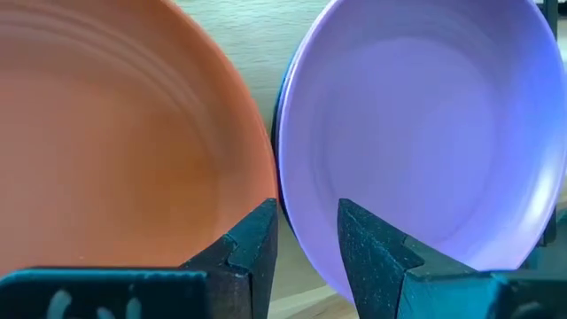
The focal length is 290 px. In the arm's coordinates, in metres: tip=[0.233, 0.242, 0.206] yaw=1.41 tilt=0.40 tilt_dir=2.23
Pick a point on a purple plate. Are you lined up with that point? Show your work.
Purple plate: at (422, 131)
Spot straight below the gripper: (290, 199)
Error right in the image ≈ 0.091 m
Error up in the image ≈ 0.034 m
Image right, in the arm's axes = (cos(yaw), sin(yaw)) = (cos(1.41), sin(1.41)) = (0.160, 0.987)
Image up, in the arm's axes = (-sin(yaw), cos(yaw)) = (-0.987, 0.160)
Move = error right · image right + error up · image up = 0.091 · (0.160, 0.987) + 0.034 · (-0.987, 0.160) = (-0.019, 0.095) m
Target = tip + move = (0.233, 0.242) + (-0.019, 0.095) = (0.214, 0.337) m
Distance to move = √((-0.019)² + 0.095²) = 0.097 m
Lined up (within 0.02 m)? 0.097 ≥ 0.02, so no
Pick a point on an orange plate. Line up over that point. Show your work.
Orange plate: at (136, 160)
Spot straight below the gripper: (290, 199)
Error right in the image ≈ -0.071 m
Error up in the image ≈ 0.018 m
Image right, in the arm's axes = (cos(yaw), sin(yaw)) = (cos(1.41), sin(1.41)) = (0.160, 0.987)
Image up, in the arm's axes = (-sin(yaw), cos(yaw)) = (-0.987, 0.160)
Move = error right · image right + error up · image up = -0.071 · (0.160, 0.987) + 0.018 · (-0.987, 0.160) = (-0.029, -0.067) m
Target = tip + move = (0.233, 0.242) + (-0.029, -0.067) = (0.204, 0.175) m
Distance to move = √((-0.029)² + (-0.067)²) = 0.073 m
Already lined up (within 0.02 m)? 0.073 ≥ 0.02, so no
